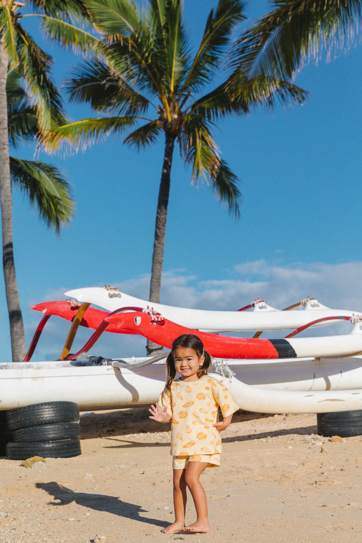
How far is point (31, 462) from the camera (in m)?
4.996
